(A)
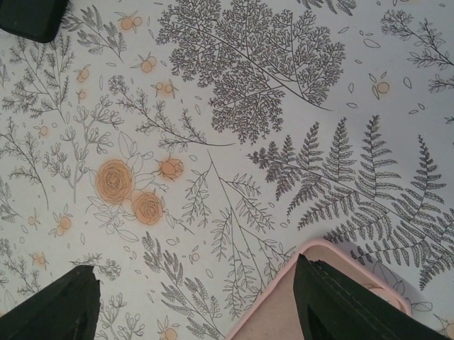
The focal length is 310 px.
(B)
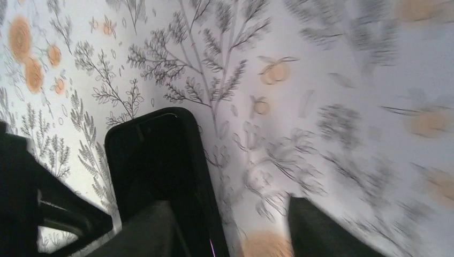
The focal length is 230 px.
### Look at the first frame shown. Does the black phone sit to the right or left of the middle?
left

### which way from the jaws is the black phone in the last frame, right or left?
left

